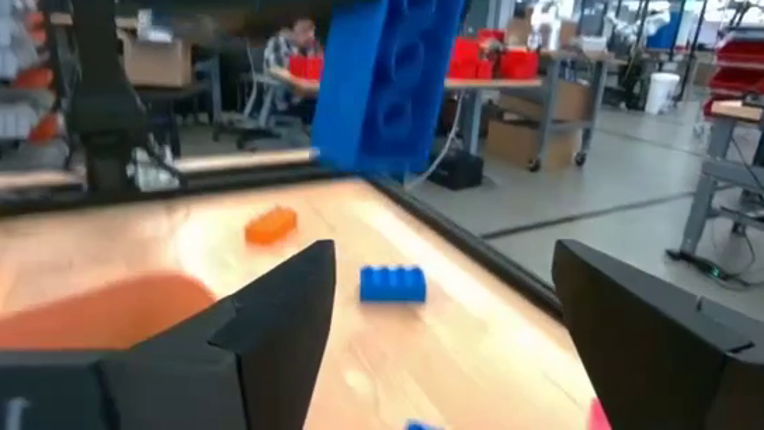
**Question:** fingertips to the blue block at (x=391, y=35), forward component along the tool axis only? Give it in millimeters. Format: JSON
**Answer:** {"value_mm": 25}

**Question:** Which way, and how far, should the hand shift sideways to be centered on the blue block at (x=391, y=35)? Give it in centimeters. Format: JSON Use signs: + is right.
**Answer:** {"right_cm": -1.3}

